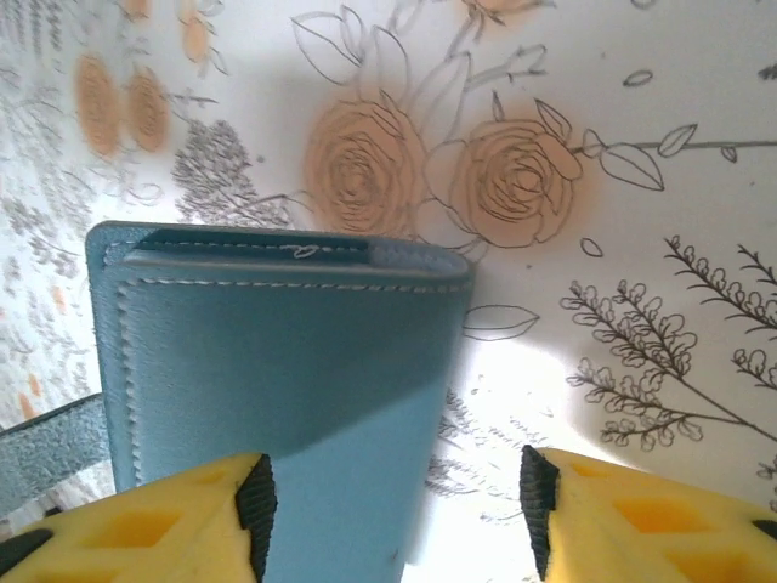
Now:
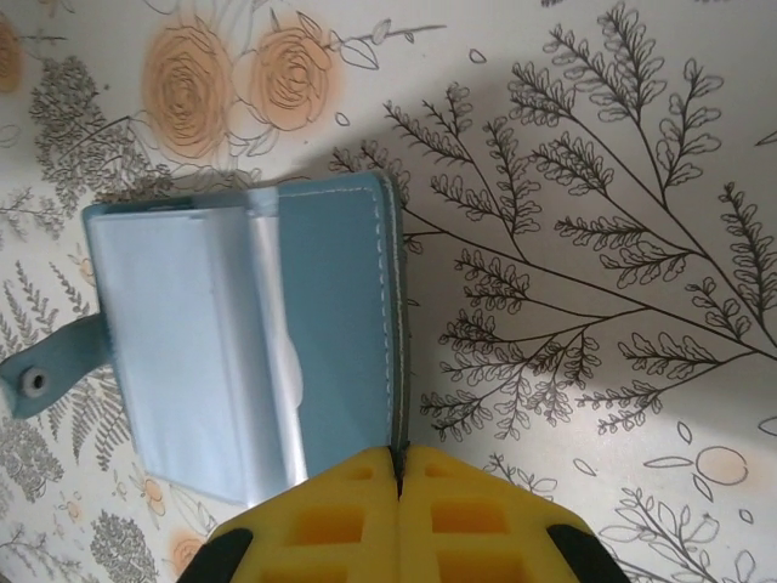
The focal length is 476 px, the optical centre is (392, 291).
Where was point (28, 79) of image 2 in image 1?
[173, 140]
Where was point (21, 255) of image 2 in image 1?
hidden
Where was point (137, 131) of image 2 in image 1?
[294, 213]
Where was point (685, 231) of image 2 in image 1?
out of view
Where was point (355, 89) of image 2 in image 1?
[618, 212]
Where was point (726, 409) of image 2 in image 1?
out of view
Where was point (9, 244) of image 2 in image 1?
hidden
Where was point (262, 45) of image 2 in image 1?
[475, 136]
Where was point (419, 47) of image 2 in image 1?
[745, 170]
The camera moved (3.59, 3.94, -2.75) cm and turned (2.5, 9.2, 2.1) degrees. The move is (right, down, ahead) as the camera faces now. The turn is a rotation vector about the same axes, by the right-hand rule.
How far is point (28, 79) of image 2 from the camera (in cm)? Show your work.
Match in image 1: (173, 140)
Lens distortion: small
With the camera's turn undone = (173, 140) rotated by (-2.5, -9.2, -2.1) degrees = (70, 160)
Shift in y = 160 - 79 = 81 px
Pixels from centre = 160 - 291 = -131 px
Depth = (focal length * move down - pixels from centre * move ahead) / shift = (476 * 3.94 - (-131) * (-2.75)) / 81 = (1875.44 - 360.25) / 81 = 1515.19 / 81 = 18.7 cm
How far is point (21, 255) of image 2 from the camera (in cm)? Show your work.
Match in image 1: hidden, so can't triangulate
Estimated depth: about 21.5 cm
